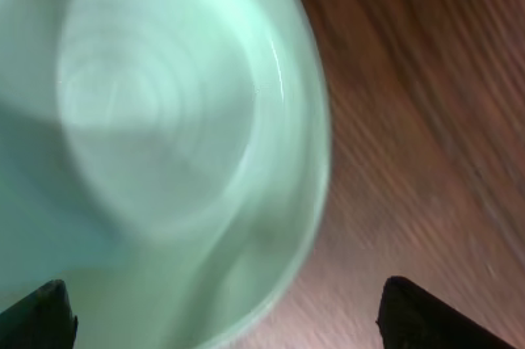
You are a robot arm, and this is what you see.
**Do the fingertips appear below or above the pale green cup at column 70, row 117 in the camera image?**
In the camera image, the fingertips are below the pale green cup at column 70, row 117.

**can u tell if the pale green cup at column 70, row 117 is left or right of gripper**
Going by the photo, left.

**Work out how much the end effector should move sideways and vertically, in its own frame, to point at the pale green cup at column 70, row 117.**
It's 0.050 m left and 0.022 m up.

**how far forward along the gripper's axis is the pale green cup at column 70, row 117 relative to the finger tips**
Approx. 0.056 m.

